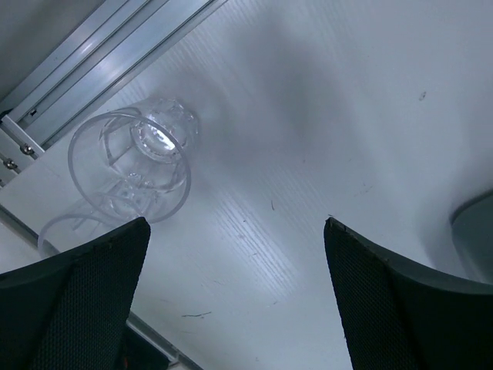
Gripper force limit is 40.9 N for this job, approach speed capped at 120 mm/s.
> Still short of the spot @ column 92, row 62 after the jaws advance 40 centimeters straight ahead? Yes or no?
No.
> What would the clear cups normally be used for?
They're normally used for holding drinks.
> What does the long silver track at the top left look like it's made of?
It looks like metal, probably aluminum.
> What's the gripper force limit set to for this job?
40.9 N
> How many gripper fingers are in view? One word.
Two
